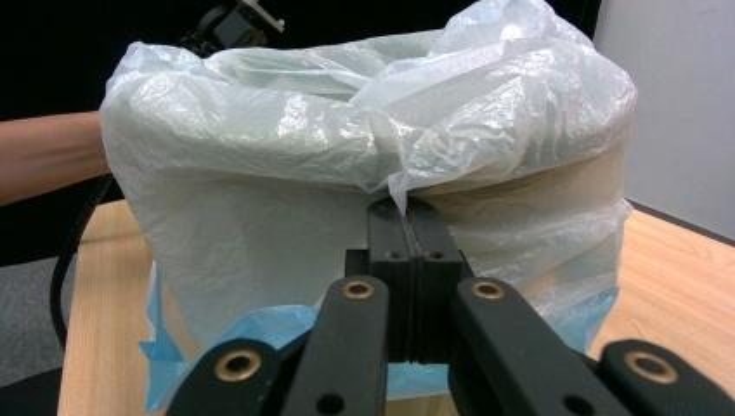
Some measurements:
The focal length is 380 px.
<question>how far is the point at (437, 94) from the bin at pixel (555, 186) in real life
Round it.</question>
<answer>Approximately 2 inches</answer>
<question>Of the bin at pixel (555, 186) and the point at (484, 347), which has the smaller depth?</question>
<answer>The point at (484, 347)</answer>
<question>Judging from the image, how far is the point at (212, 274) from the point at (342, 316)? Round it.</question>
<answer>Approximately 4 inches</answer>
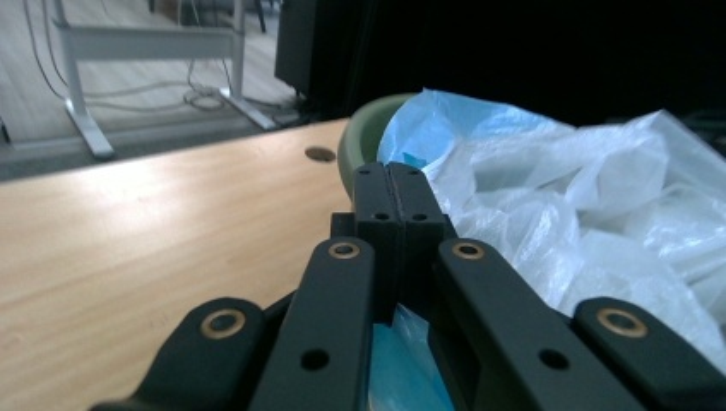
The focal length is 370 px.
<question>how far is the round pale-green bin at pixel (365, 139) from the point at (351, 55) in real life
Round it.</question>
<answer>Approximately 63 inches</answer>
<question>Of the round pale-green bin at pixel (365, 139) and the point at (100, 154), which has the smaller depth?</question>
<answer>The round pale-green bin at pixel (365, 139)</answer>
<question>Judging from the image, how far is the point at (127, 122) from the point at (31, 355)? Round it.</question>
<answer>Approximately 68 inches</answer>
